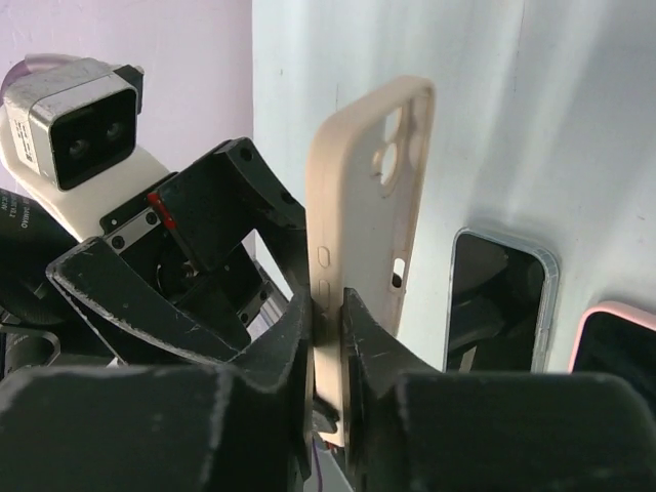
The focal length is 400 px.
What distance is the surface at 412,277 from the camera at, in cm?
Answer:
35.1 centimeters
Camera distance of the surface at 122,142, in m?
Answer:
0.191 meters
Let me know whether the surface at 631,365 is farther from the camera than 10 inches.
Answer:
No
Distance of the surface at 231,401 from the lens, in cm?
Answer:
4.1 centimeters
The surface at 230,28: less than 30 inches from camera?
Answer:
Yes
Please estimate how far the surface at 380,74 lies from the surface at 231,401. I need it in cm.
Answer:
34.4 centimeters
